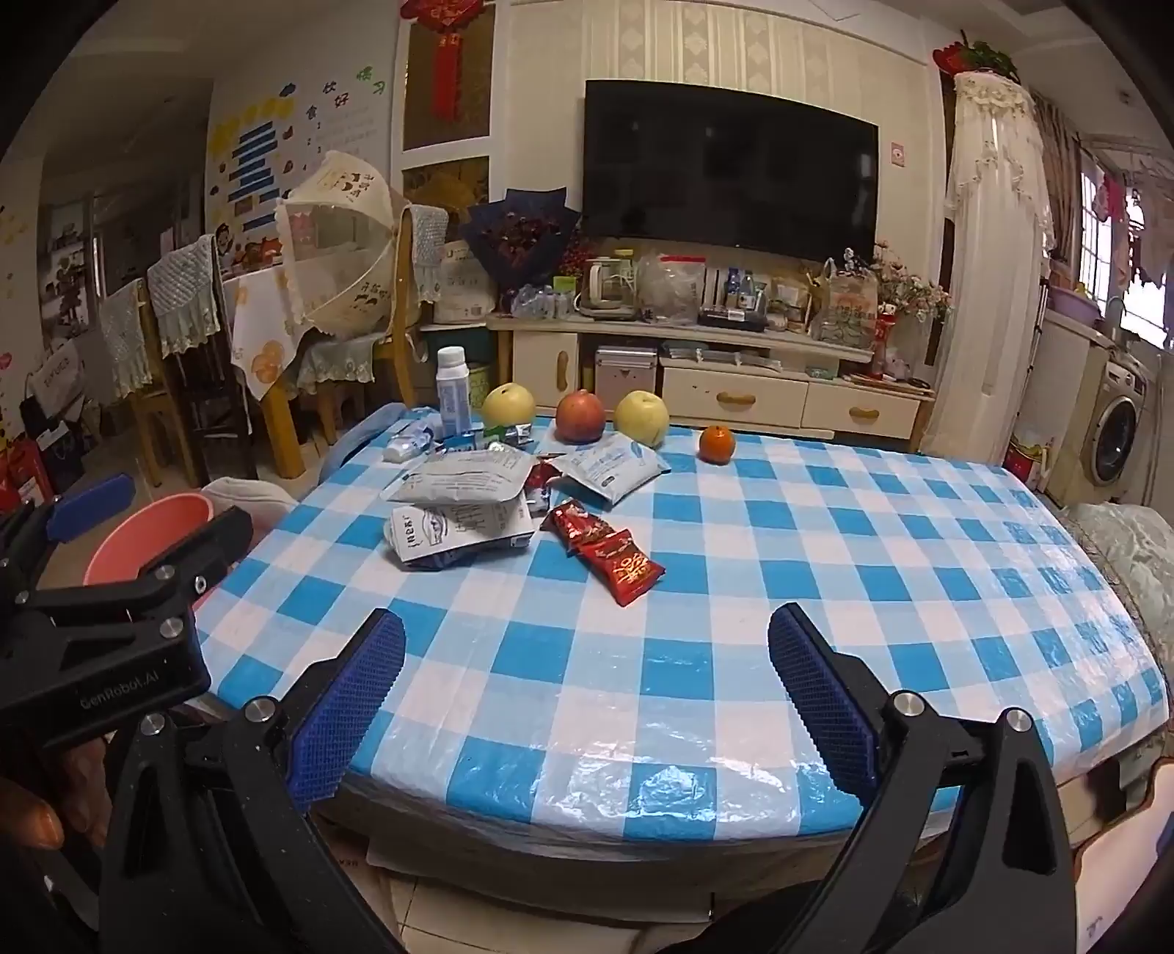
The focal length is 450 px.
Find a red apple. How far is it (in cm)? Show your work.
Location: (580, 415)
Edge pixels: (555, 416), (604, 416)
Size in the image = 604 - 555 = 49 px
True size ~ 7.0 cm
Depth = focal length * true size / size in the image = 450 * 7.0 / 49 = 64.3 cm
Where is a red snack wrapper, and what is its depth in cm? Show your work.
Location: (629, 574)
Edge pixels: (603, 577), (639, 549)
Size in the image = sqrt((639 - 603)**2 + (577 - 549)**2) = 46 px
True size ~ 4.1 cm
Depth = focal length * true size / size in the image = 450 * 4.1 / 46 = 40.1 cm
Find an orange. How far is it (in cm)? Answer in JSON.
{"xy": [715, 445], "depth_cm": 59.4}
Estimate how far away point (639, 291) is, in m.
1.501
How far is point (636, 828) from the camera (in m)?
0.211
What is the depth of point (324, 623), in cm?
33.3
